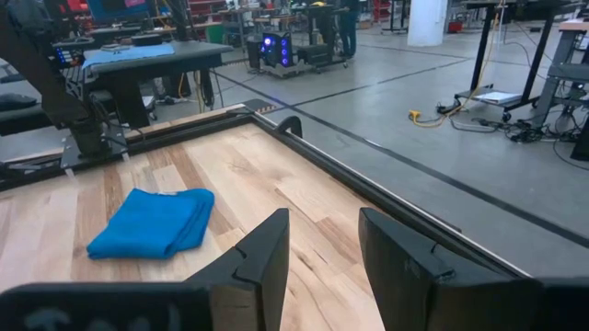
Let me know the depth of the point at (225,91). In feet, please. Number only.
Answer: 14.6
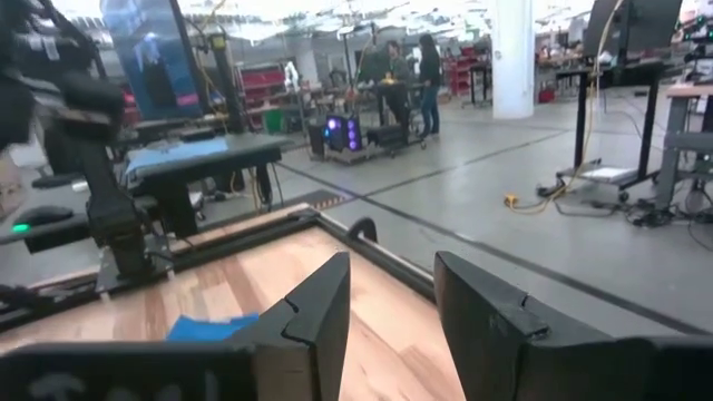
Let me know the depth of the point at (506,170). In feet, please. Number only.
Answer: 13.1
